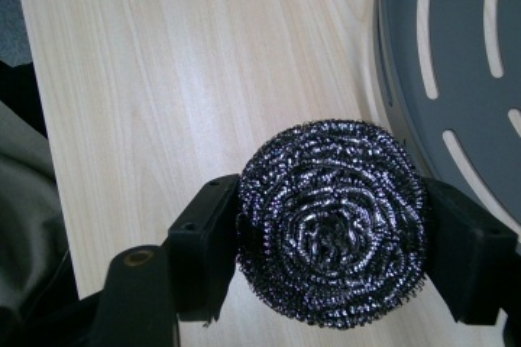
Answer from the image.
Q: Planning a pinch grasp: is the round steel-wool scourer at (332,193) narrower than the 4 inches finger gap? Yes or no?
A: Yes
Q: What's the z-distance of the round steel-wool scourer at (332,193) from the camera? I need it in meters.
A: Roughly 0.069 meters
